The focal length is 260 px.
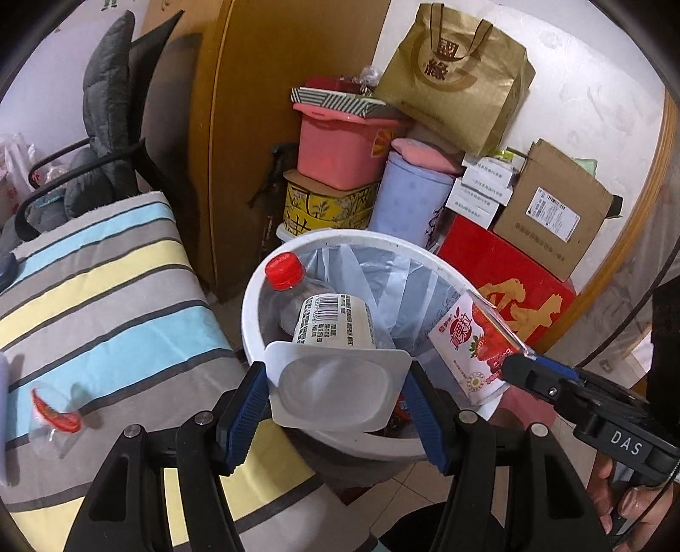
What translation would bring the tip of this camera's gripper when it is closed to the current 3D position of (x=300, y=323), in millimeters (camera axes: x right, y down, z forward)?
(-18, -22, 0)

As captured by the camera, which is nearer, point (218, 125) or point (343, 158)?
point (218, 125)

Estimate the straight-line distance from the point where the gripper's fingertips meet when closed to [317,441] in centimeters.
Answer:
5.6

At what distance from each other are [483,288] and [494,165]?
0.317 m

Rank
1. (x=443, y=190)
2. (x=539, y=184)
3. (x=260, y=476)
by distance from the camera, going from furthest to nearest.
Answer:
(x=443, y=190)
(x=539, y=184)
(x=260, y=476)

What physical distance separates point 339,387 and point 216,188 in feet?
1.933

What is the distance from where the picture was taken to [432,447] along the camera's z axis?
0.238 ft

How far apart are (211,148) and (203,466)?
23.37 inches

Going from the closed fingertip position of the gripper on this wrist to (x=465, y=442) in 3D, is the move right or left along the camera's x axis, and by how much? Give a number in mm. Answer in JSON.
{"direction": "right", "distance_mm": 40}

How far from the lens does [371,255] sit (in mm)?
309

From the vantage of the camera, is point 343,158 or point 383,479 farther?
point 343,158

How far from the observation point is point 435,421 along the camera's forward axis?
0.244 feet

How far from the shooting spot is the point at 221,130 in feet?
1.436

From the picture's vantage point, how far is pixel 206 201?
544 millimetres

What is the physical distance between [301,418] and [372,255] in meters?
0.224

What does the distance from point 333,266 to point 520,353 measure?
0.218 metres

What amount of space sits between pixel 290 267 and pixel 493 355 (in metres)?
0.161

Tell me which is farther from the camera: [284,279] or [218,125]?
[218,125]

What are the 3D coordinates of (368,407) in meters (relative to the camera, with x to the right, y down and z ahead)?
(0.016, 0.055, 0.122)

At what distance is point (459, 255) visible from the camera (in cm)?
61.1

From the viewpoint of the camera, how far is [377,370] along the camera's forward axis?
0.357ft

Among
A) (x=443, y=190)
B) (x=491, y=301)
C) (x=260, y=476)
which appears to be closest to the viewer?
(x=260, y=476)

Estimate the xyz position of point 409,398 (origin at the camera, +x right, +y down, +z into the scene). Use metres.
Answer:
(0.031, 0.043, 0.103)

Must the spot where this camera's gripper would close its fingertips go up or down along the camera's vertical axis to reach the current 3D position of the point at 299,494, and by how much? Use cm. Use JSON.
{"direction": "down", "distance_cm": 7.1}

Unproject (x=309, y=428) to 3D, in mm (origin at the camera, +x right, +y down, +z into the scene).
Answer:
(-15, 71, 129)

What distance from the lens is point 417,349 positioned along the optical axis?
1.123ft

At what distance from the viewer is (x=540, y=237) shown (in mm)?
459
